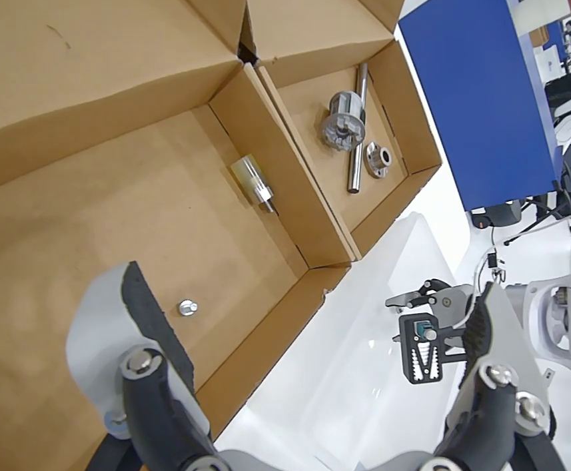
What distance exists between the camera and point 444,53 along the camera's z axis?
0.872 meters

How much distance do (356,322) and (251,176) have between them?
0.236 metres

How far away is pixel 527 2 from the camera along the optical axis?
72.0 cm

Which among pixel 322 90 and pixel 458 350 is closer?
pixel 458 350

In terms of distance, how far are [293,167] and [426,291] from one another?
0.227 m

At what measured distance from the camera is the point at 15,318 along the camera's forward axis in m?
0.206

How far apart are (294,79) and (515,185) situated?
85.5 cm

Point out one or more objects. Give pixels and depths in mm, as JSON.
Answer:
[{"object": "chunky round silver hub", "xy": [340, 121], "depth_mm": 408}, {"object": "small flanged silver collar", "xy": [378, 158], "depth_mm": 494}, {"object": "long thin metal rod", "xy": [354, 174], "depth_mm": 452}, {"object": "short stepped silver cylinder", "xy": [254, 179], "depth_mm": 324}, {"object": "small silver bolt", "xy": [186, 308], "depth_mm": 264}]

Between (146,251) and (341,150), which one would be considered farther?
(341,150)

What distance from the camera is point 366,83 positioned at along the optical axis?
512mm

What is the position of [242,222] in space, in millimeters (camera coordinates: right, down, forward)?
(-42, -12, 331)

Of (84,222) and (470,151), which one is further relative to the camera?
(470,151)

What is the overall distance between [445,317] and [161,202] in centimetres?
32.4

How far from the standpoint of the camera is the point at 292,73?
1.241 ft

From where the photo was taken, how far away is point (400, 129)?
55.4 centimetres

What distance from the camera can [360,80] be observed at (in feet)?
1.674

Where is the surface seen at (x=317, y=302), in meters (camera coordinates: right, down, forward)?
(0.030, 0.064, 0.297)

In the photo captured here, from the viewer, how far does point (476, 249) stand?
2.317 meters
